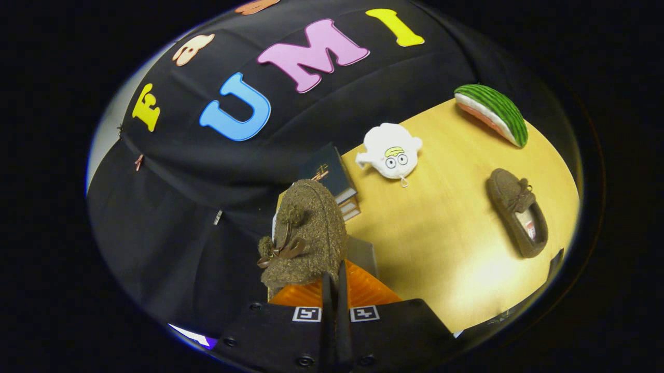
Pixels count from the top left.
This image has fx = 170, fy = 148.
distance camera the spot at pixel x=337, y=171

19.1 inches

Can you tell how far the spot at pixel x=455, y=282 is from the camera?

9.2 inches

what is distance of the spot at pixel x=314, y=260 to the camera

4.6 inches

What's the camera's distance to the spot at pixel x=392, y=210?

17.6 inches

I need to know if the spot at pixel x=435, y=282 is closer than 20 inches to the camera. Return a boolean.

true

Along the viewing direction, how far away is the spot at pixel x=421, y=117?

22.0 inches

